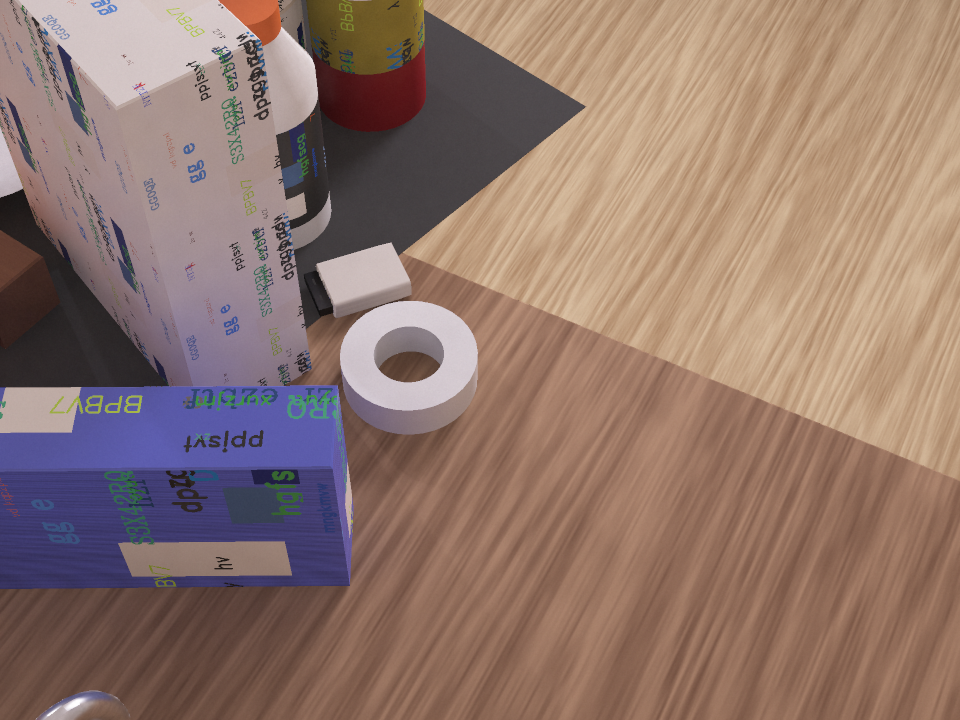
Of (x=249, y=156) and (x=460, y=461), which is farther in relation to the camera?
(x=460, y=461)

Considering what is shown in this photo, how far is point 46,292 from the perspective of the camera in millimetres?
628

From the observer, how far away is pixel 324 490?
0.491 m

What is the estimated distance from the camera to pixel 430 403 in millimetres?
585

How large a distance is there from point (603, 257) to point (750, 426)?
3.320 ft

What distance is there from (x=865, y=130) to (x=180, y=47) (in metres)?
1.430

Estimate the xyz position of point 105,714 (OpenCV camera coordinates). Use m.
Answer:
(-0.125, 0.118, 0.442)

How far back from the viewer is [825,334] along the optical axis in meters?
1.534

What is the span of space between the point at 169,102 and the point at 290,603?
0.212 m

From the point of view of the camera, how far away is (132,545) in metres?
0.521

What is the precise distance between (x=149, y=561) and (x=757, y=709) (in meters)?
0.248

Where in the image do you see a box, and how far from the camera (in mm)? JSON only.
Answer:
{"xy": [159, 178], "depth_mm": 476}

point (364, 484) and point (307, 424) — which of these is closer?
point (307, 424)

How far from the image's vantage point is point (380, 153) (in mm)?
706

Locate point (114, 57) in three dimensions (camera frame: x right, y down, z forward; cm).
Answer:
(-12.6, -10.4, 45.7)

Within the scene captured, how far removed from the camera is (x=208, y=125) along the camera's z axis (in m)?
0.474

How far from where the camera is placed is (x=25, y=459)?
47.9 centimetres
